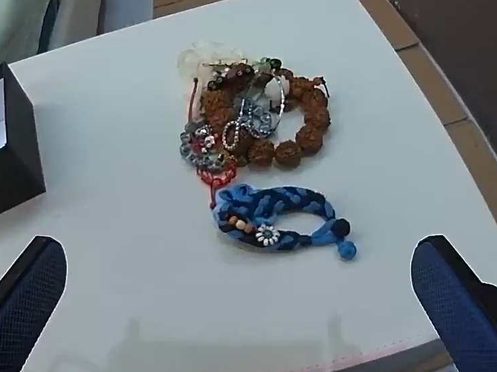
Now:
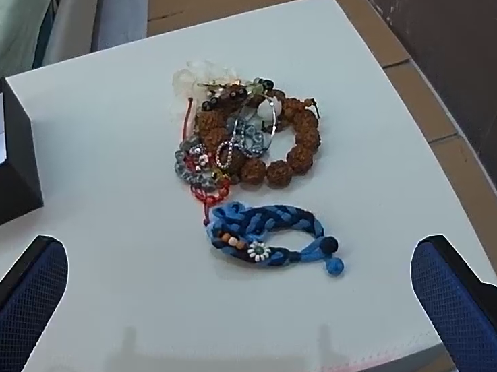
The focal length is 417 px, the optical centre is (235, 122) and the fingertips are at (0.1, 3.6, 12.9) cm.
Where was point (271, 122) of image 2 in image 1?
[279, 102]
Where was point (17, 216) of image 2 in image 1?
[19, 203]
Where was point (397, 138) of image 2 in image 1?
[409, 120]
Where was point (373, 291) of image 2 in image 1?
[384, 279]
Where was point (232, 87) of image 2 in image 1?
[238, 66]
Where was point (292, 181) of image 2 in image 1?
[301, 162]
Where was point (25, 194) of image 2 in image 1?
[27, 179]
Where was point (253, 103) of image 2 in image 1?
[261, 82]
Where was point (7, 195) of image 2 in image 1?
[9, 181]
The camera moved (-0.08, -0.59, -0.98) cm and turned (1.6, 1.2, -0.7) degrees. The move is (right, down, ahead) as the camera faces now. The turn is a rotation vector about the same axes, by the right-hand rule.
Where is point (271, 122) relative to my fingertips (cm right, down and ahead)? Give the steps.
Match in image 1: (279, 102)
Lens distortion: small
Without the rotation = (279, 102) rotated by (-1.6, -1.2, 0.7) degrees = (270, 114)
Disparity in y = 114 - 122 = -8 px, too small to triangulate
Estimated depth ≈ 31.9 cm
Right of the camera = (x - centre x) × depth / focal length = (271 - 235) × 31.9 / 417 = 2.8 cm
Down from the camera = (y - centre y) × depth / focal length = (122 - 122) × 31.9 / 417 = 0.0 cm
From the fingertips = (right, down, depth) - fingertips = (2.8, 0.0, 31.9) - (0.1, 3.6, 12.9) = (2.7, -3.6, 19.0) cm
Is that point where the fingertips would close? no
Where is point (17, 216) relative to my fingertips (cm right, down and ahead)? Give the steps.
Match in image 1: (19, 203)
Lens distortion: too large to triangulate
Estimated depth ≈ 30.5 cm
Right of the camera ≈ -18.1 cm
Down from the camera ≈ 7.8 cm
From the fingertips = (right, down, depth) - fingertips = (-18.1, 7.8, 30.5) - (0.1, 3.6, 12.9) = (-18.2, 4.2, 17.6) cm
Is that point where the fingertips would close? no
